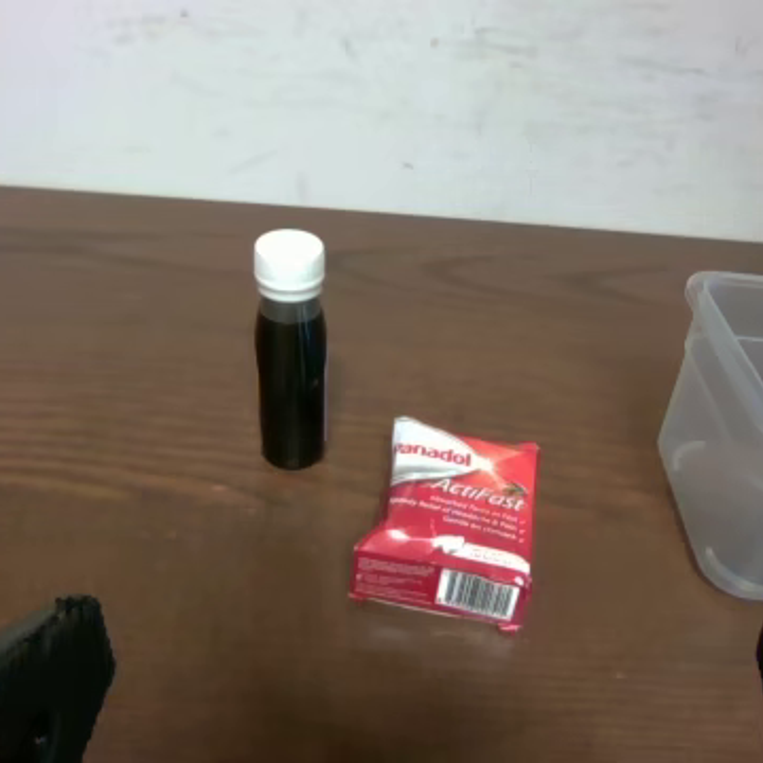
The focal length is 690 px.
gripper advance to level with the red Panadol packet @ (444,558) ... 14 cm
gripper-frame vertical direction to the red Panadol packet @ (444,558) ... Down
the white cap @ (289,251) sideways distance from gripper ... Left: 5 cm
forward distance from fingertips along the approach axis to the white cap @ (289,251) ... 21 cm
